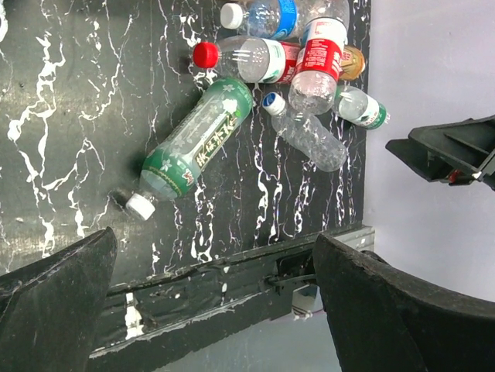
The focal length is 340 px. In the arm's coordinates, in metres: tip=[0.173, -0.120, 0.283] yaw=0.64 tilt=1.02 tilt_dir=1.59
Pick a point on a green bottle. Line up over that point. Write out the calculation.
Green bottle: at (175, 163)
Where the gripper would land: (39, 187)
Gap right in the picture ≈ 0.127 m
Gap up in the picture ≈ 0.024 m
Picture right, in the arm's axes = (cos(yaw), sin(yaw)) = (cos(0.64), sin(0.64)) = (0.802, 0.597)
Picture up, in the arm's axes = (-sin(yaw), cos(yaw)) = (-0.597, 0.802)
Move = gap right × picture right + gap up × picture up = 0.127 × (0.802, 0.597) + 0.024 × (-0.597, 0.802) = (0.088, 0.095) m
Goal = tip + move = (0.173, -0.120) + (0.088, 0.095) = (0.261, -0.025) m
Length of the move = √(0.088² + 0.095²) = 0.129 m
Lined up already (within 0.02 m)? 0.129 ≥ 0.02, so no
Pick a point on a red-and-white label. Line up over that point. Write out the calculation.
Red-and-white label: at (326, 31)
Where the gripper would land: (39, 187)
Gap right in the picture ≈ 0.347 m
Gap up in the picture ≈ 0.207 m
Picture right, in the arm's axes = (cos(yaw), sin(yaw)) = (cos(0.64), sin(0.64)) = (0.802, 0.597)
Picture up, in the arm's axes = (-sin(yaw), cos(yaw)) = (-0.597, 0.802)
Move = gap right × picture right + gap up × picture up = 0.347 × (0.802, 0.597) + 0.207 × (-0.597, 0.802) = (0.155, 0.373) m
Goal = tip + move = (0.173, -0.120) + (0.155, 0.373) = (0.328, 0.253) m
Length of the move = √(0.155² + 0.373²) = 0.404 m
Lined up already (within 0.02 m)? 0.404 ≥ 0.02, so no
